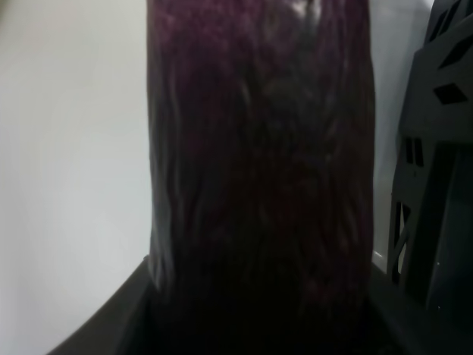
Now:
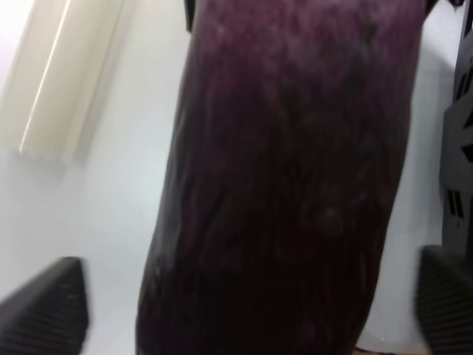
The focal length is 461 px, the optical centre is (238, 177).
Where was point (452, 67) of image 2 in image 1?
[429, 6]
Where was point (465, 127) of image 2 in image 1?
[441, 66]
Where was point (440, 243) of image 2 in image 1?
[389, 194]
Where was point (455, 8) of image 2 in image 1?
out of view
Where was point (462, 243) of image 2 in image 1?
[419, 192]
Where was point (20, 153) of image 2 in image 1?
out of view
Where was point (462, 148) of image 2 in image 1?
[435, 90]
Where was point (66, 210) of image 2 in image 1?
out of view
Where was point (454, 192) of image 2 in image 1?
[414, 139]
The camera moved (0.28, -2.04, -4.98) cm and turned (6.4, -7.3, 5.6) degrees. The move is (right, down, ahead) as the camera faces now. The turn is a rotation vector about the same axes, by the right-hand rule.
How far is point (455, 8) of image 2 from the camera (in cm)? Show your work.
Match in image 1: out of view, so can't triangulate
Depth ≈ 50.6 cm
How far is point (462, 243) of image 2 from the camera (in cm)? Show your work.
Match in image 1: (419, 192)
Lens distortion: small
Without the rotation = (419, 192) rotated by (-6.4, 7.3, -5.6) degrees = (496, 224)
Shift in x = 496 - 462 = 34 px
Pixels from centre = 496 - 238 = 258 px
Depth = (focal length × move right - pixels from centre × move ahead) / shift = (461 × 0.28 - 258 × (-4.98)) / 34 = (129.08 - (-1284.84)) / 34 = 1413.92 / 34 = 41.6 cm
